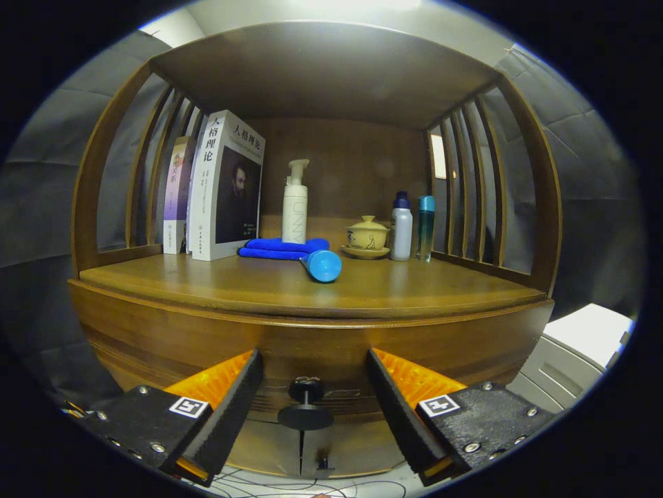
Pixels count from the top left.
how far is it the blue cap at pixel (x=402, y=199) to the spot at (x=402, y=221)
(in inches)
My estimate is 1.9 inches.

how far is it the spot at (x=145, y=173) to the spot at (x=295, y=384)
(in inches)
My estimate is 14.0 inches.

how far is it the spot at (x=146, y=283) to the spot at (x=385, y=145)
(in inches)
My estimate is 21.3 inches.

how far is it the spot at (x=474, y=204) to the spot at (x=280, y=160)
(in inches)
My estimate is 15.9 inches.

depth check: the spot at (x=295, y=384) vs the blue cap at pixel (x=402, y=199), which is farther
The blue cap at pixel (x=402, y=199) is the more distant one.

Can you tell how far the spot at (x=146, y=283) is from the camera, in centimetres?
It's 14.5 centimetres away.

